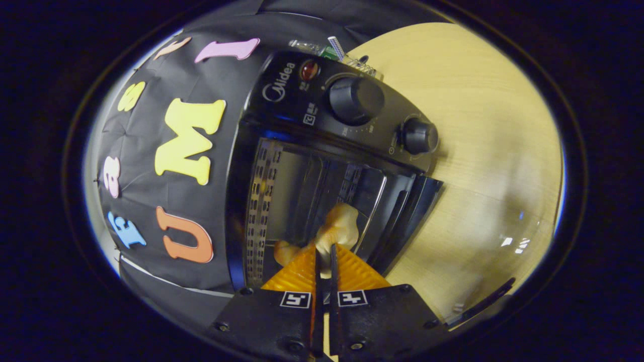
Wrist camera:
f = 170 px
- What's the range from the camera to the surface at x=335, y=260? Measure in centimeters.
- The camera sees the surface at x=335, y=260 at a depth of 10.6 cm.
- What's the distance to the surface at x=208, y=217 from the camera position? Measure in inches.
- The z-distance from the camera to the surface at x=208, y=217 is 20.1 in.
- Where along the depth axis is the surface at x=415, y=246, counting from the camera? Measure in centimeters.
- The surface at x=415, y=246 appears at a camera distance of 15.8 cm.
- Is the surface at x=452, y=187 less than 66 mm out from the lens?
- No.
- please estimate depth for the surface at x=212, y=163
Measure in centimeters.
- From where the picture was taken, the surface at x=212, y=163 is about 48.7 cm away.
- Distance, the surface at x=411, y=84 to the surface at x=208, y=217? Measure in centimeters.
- The estimated distance from the surface at x=208, y=217 to the surface at x=411, y=84 is 76.5 cm.
